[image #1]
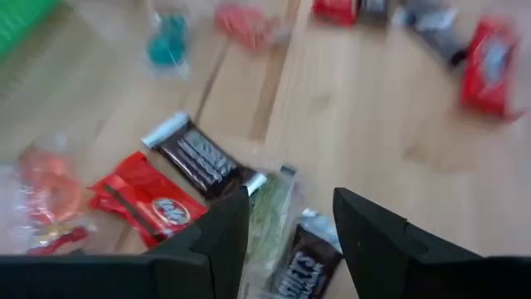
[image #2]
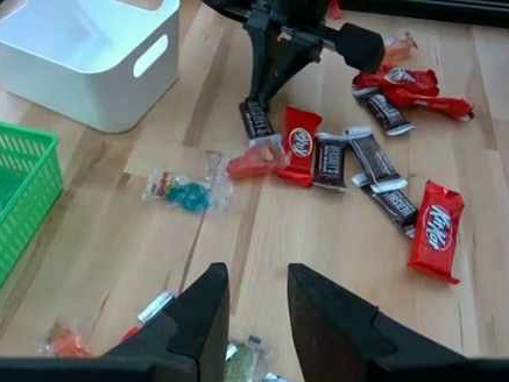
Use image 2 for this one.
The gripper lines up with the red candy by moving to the right.
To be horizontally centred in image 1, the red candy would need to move right.
